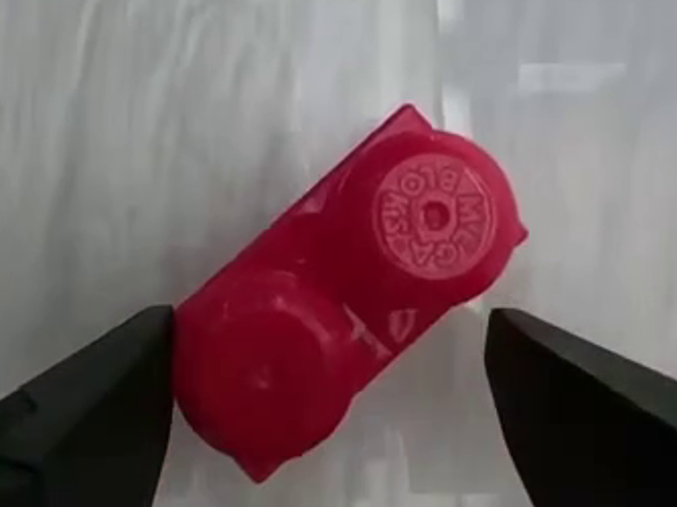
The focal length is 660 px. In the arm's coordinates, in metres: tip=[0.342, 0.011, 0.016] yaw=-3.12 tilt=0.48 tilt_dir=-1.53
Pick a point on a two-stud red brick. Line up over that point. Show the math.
Two-stud red brick: at (341, 295)
Going straight down, the gripper lands at: (330, 349)
Offset right in the picture ≈ 0.001 m
Offset up in the picture ≈ 0.009 m
Picture right, in the arm's axes = (cos(yaw), sin(yaw)) = (cos(-3.12), sin(-3.12)) = (-1.000, -0.022)
Picture up, in the arm's axes = (-sin(yaw), cos(yaw)) = (0.022, -1.000)
Move = offset right * picture right + offset up * picture up = 0.001 * (-1.000, -0.022) + 0.009 * (0.022, -1.000) = (-0.001, -0.009) m
Target = tip + move = (0.342, 0.011) + (-0.001, -0.009) = (0.341, 0.002) m
Distance to move = sqrt((-0.001)^2 + (-0.009)^2) = 0.009 m
Lined up to begin with (within 0.02 m)? 0.009 < 0.02, so yes
